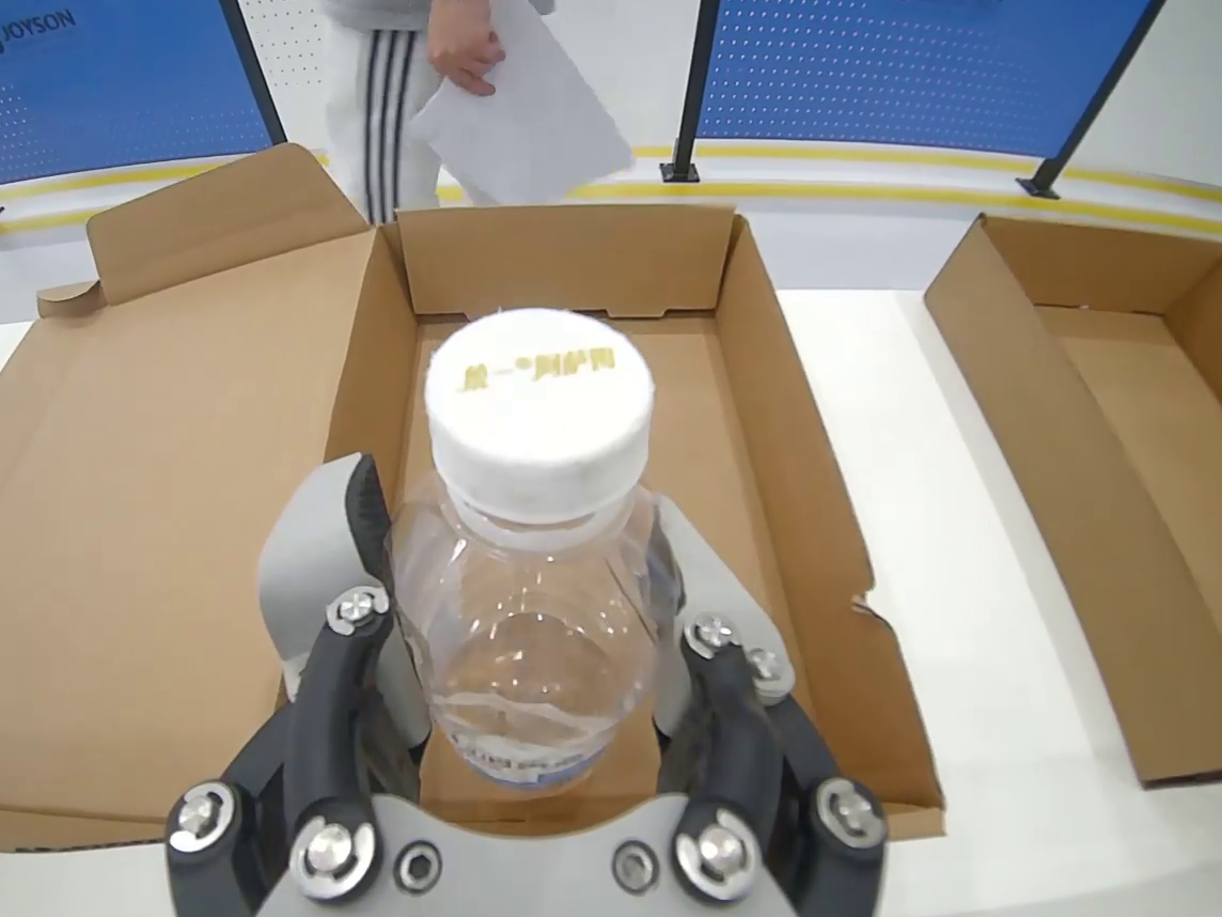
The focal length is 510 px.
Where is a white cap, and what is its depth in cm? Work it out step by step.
Location: (538, 408)
Endpoints: (427, 416), (652, 416)
Span in pixels = 652 - 427 = 225 px
Physical span ≈ 3.6 cm
Depth = focal length · physical span / span in pixels = 510 · 3.6 / 225 = 8.2 cm
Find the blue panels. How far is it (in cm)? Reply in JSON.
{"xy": [859, 56], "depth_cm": 161.1}
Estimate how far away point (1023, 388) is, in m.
0.270
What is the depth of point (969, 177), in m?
1.942
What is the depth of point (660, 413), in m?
0.306
